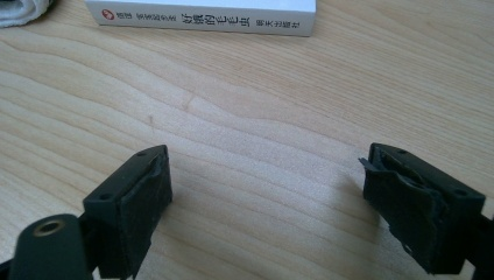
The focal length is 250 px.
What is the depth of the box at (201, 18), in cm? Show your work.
Real span ≈ 12.9 cm
Edge pixels: (94, 18), (313, 18)
Span in the image = 313 - 94 = 219 px
Depth = focal length · real span / span in the image = 250 · 12.9 / 219 = 14.7 cm
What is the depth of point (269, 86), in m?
0.131
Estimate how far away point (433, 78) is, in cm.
13.3
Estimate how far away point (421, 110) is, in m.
0.124
